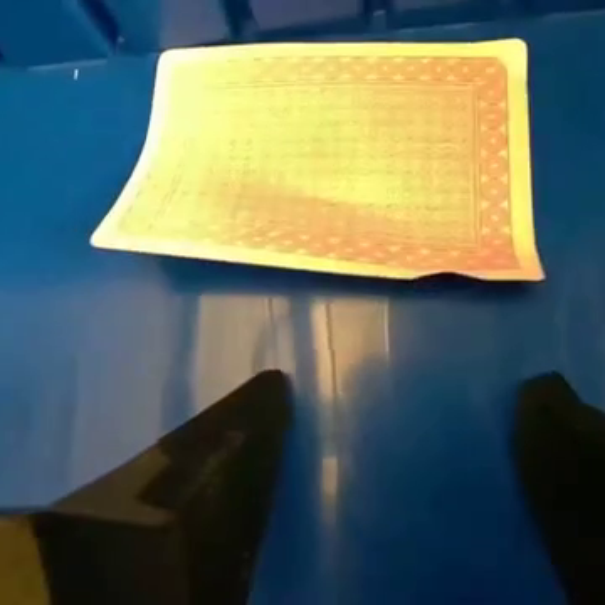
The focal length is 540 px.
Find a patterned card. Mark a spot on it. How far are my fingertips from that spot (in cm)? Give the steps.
Where the fingertips would meet: at (398, 395), depth ≈ 10.9 cm
Patterned card: at (336, 160), depth ≈ 12.1 cm
Ahead = object depth - fingertip depth = 12.1 - 10.9 = 1.2 cm
Right of the fingertips ≈ -1.3 cm
Down from the fingertips ≈ -5.0 cm
Distance = sqrt(ahead^2 + right^2 + down^2) = sqrt(1.2^2 + (-1.3)^2 + (-5.0)^2) = 5.3 cm
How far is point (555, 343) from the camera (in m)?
0.11
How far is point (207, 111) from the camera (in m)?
0.13
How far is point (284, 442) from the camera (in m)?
0.11
